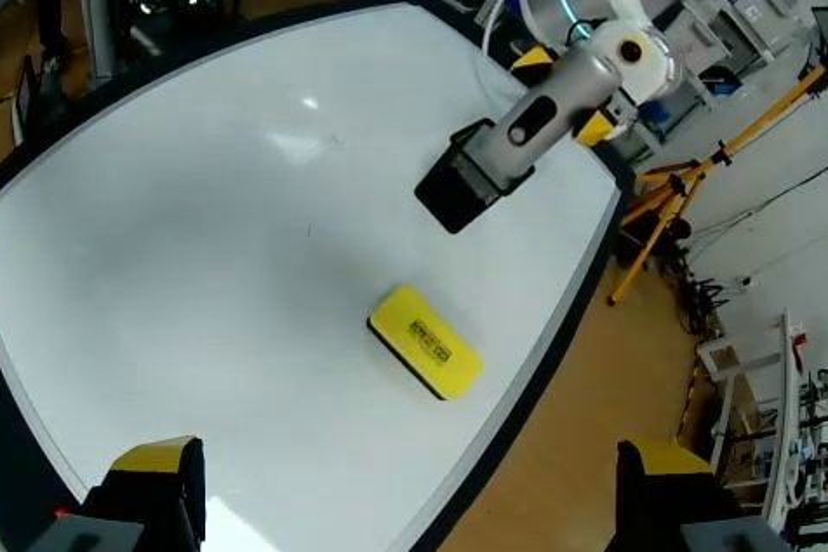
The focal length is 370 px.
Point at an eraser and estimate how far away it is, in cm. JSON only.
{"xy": [428, 343], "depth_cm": 32.4}
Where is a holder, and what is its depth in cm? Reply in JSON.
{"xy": [454, 190], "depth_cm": 37.0}
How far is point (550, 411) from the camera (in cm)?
131.1
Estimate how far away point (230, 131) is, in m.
0.355
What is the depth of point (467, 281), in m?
0.397
